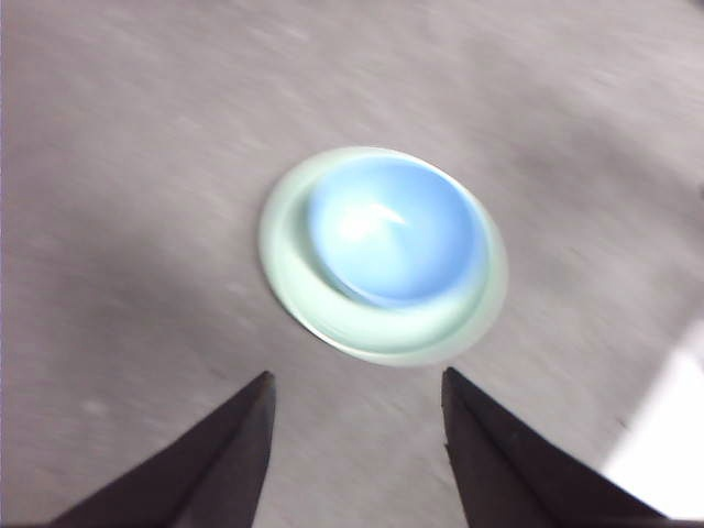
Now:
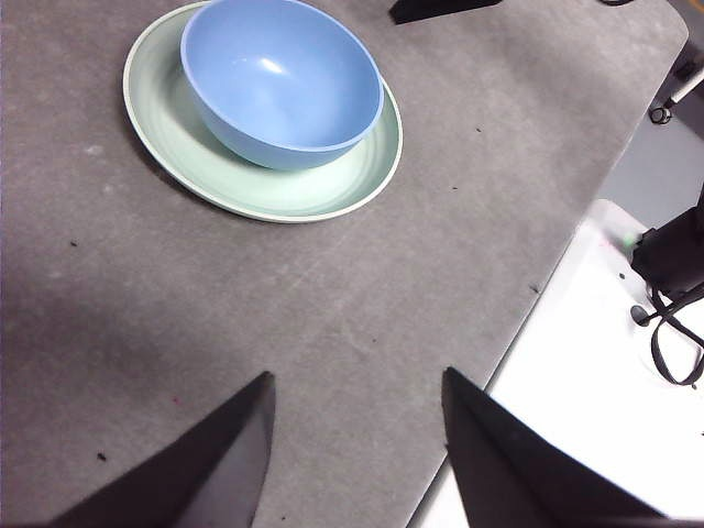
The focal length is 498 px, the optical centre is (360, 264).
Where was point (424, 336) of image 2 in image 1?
hidden
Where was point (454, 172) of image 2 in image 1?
[550, 300]
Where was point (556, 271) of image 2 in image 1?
[647, 403]
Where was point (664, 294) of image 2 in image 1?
out of view
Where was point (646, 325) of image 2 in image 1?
out of view
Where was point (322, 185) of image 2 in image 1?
[427, 319]
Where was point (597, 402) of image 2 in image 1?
out of view
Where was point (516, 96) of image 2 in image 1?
[618, 215]
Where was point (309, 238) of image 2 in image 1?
[413, 368]
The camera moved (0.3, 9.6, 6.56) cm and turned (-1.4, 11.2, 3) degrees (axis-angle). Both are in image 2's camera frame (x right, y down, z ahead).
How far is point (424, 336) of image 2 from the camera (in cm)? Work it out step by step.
Same point in image 1: hidden, so can't triangulate
Estimated depth ≈ 35.7 cm
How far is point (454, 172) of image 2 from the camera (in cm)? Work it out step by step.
Same point in image 1: (550, 300)
Lens distortion: small
Without the rotation = (550, 300) rotated by (1.4, -11.2, -3) degrees = (446, 279)
Disparity in y = 279 − 172 = 107 px
Pixels from centre = 279 − 264 = 15 px
Depth = (focal length × move down − pixels from centre × move ahead) ÷ disparity = (498 × 9.6 − 15 × 6.56) ÷ 107 = (4780.8 − 98.4) ÷ 107 = 4682.4 ÷ 107 = 43.8 cm
